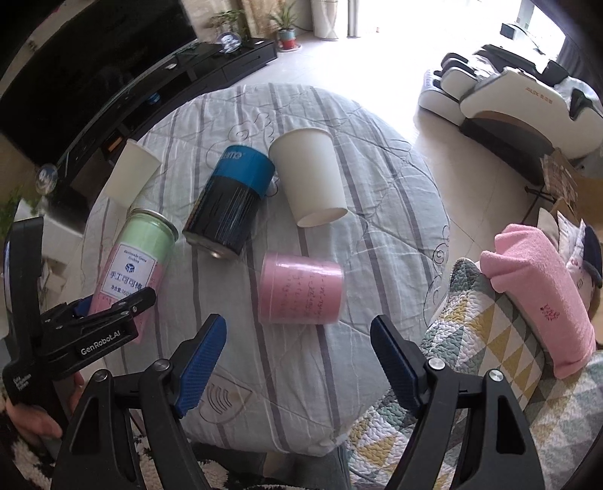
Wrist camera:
Prompt: camera fixed. does the green-and-pink can-shaped cup at (139,256) move left or right to get centred horizontally?
Response: right

Prompt: Is the pink cup at (300,290) thinner than 5 cm in width? Answer yes or no.
Response: no

Prompt: in the frame, does the pink cup at (300,290) sit left or right of the green-and-pink can-shaped cup at (139,256)?
Response: right

Prompt: Along the camera's axes, how far is it from the black-and-blue can at (218,223) to the pink cup at (300,290) in each of left/right, up/down and forward/back?
Response: right 7.5 cm, down 5.7 cm, back 2.7 cm

